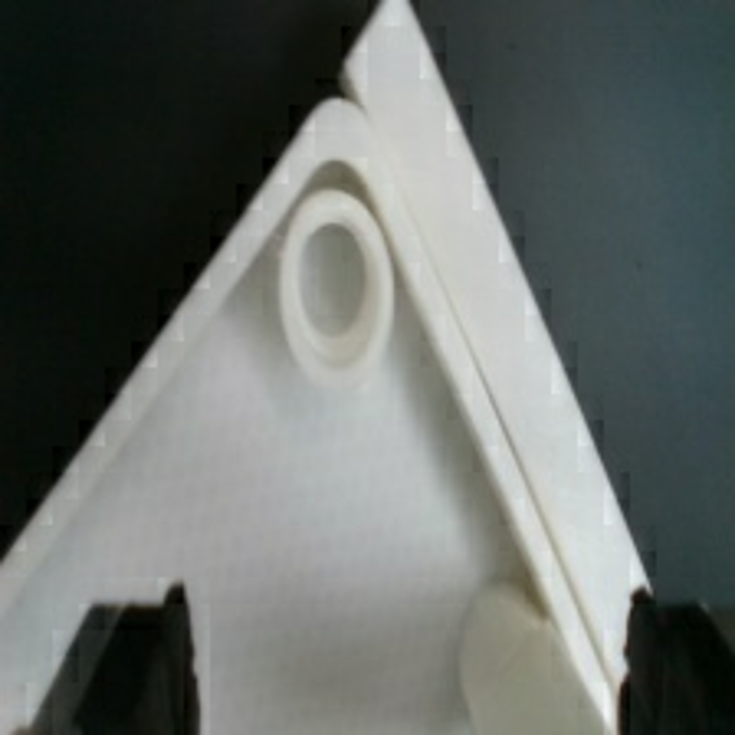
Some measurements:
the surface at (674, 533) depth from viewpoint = 0.215 metres
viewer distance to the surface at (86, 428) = 0.173 metres
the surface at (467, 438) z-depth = 0.193 metres
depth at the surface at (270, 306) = 0.177 metres
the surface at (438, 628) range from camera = 0.199 metres
